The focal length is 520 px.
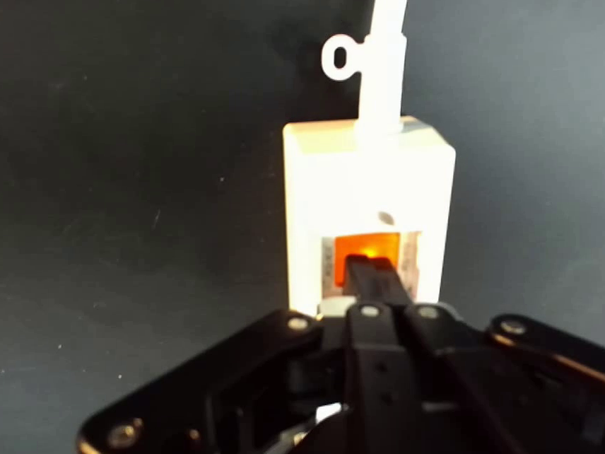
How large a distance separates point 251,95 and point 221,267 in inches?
2.89

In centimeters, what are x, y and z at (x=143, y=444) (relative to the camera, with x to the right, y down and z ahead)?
(-2.6, 3.5, 8.2)

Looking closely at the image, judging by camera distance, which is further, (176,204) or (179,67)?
(176,204)

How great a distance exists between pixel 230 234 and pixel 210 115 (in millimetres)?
49

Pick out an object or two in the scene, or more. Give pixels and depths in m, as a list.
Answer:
- orange switch [366, 244]: 0.175 m

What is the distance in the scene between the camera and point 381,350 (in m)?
0.104

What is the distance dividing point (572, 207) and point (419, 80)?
89 mm

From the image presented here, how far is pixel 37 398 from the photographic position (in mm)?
237

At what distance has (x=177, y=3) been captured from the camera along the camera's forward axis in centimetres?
17.3

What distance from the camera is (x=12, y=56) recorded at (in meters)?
0.173

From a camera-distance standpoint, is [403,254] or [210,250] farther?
[210,250]

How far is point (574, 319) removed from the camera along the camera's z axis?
0.823ft

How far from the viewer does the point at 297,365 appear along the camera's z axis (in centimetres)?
11.8

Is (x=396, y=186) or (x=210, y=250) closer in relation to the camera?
(x=396, y=186)

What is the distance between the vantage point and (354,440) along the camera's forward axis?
8.2cm

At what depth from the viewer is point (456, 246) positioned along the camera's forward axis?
0.226 m

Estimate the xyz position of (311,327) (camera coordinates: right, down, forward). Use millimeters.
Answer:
(2, 23, 120)

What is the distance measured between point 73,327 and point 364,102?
0.156 metres
